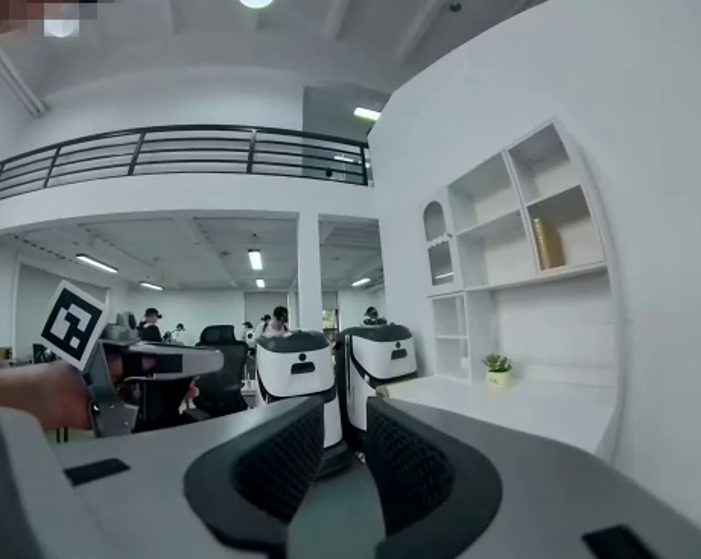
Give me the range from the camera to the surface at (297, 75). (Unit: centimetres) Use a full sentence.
Measured from the camera, the surface at (297, 75) is 315.6 centimetres away.
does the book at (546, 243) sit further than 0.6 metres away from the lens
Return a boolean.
True
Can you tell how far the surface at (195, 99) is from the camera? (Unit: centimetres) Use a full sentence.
In camera coordinates, the surface at (195, 99) has a depth of 271.0 centimetres.
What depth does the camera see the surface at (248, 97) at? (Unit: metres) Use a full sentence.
The estimated depth of the surface at (248, 97) from the camera is 3.048 metres.
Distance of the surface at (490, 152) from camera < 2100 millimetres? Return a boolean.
True
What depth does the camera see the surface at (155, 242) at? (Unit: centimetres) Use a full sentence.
Along the camera's viewing axis, the surface at (155, 242) is 327.7 centimetres out.
